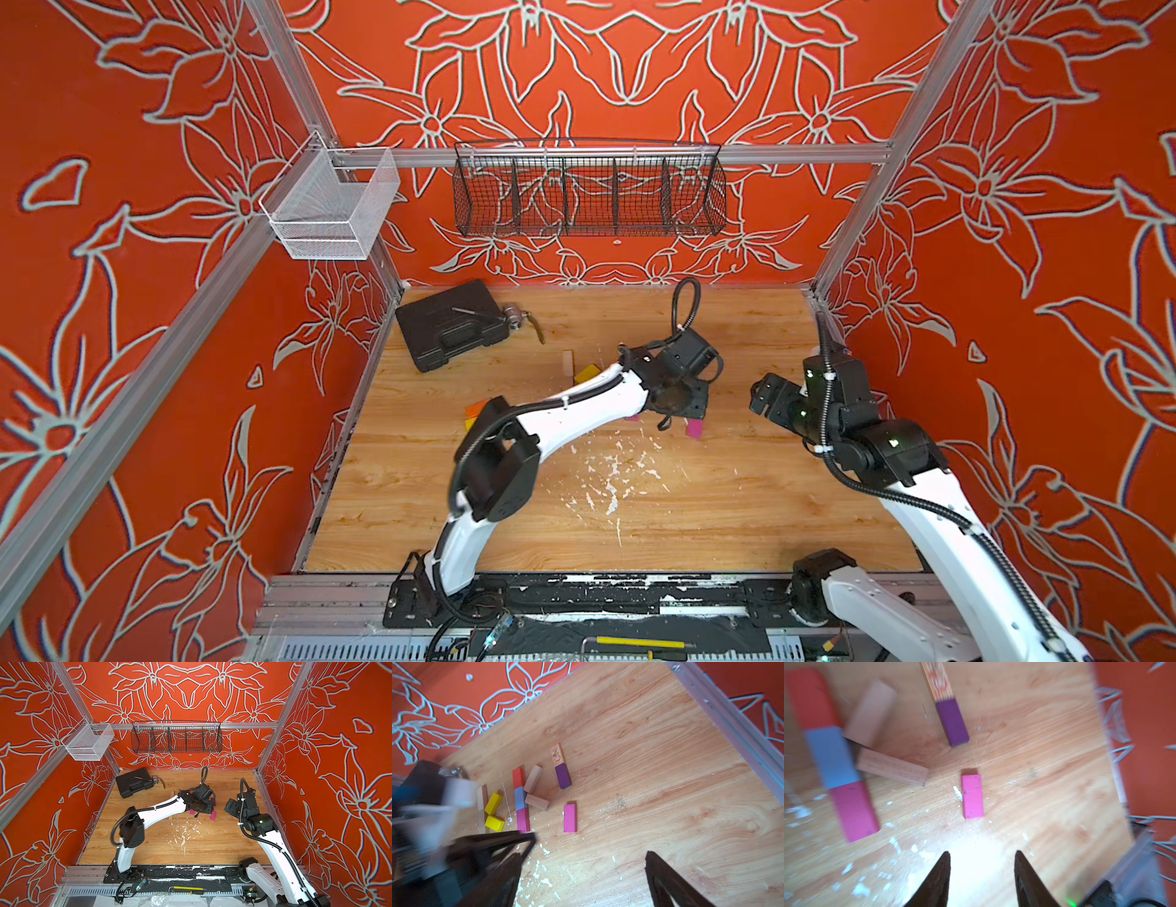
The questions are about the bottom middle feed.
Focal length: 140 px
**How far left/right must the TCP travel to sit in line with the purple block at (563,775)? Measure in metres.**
left: 0.055

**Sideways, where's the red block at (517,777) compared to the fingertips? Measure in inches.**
left: 7.9

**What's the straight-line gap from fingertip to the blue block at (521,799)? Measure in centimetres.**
34.5

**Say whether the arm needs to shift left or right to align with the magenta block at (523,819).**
left

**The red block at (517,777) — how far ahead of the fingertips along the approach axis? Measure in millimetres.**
311

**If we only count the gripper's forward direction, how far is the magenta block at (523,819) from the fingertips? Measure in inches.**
8.8

